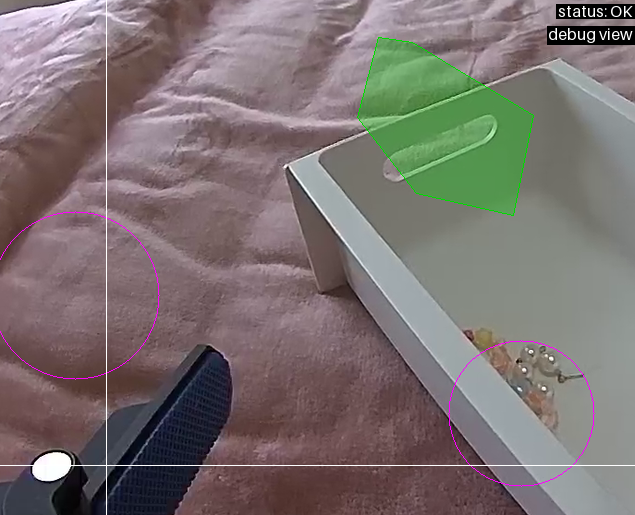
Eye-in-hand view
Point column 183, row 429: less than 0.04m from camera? no
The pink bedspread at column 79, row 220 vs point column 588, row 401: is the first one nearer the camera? no
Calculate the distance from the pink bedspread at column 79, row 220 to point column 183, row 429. Somewhere around 0.350m.
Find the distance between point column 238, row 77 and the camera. Maybe 0.540m.
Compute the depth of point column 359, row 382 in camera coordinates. 0.297m.
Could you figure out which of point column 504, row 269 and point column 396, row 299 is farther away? Point column 504, row 269, I'd say.
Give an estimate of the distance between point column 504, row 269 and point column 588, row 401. Roughly 0.102m in a straight line.
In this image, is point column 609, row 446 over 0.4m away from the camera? no
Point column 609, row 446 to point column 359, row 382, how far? 0.134m or so.
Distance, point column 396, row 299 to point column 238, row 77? Straight line: 0.393m.
